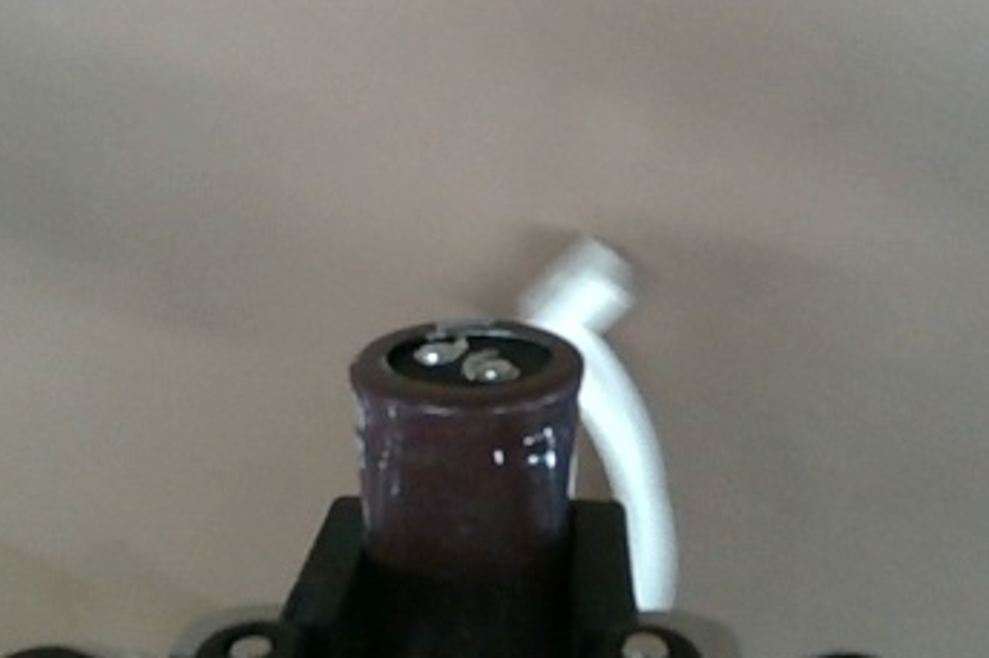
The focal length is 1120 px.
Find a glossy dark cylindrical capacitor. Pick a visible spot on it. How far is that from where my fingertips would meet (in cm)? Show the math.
Where the fingertips would meet: pixel (473, 602), depth ≈ 16.4 cm
Glossy dark cylindrical capacitor: pixel (467, 406), depth ≈ 13.1 cm
Forward = object depth - fingertip depth = 13.1 - 16.4 = -3.3 cm
Right of the fingertips ≈ 0.1 cm
Down from the fingertips ≈ -3.6 cm
Total distance = sqrt(forward^2 + right^2 + down^2) = sqrt((-3.3)^2 + 0.1^2 + (-3.6)^2) = 4.9 cm
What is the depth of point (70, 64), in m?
0.260
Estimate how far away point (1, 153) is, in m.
0.266
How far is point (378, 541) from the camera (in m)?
0.140
